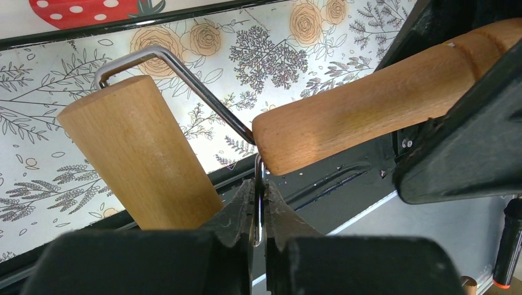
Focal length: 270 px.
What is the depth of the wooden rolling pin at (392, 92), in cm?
10.9
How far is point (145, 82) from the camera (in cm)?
10.1
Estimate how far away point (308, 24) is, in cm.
26.6
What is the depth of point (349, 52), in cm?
29.8
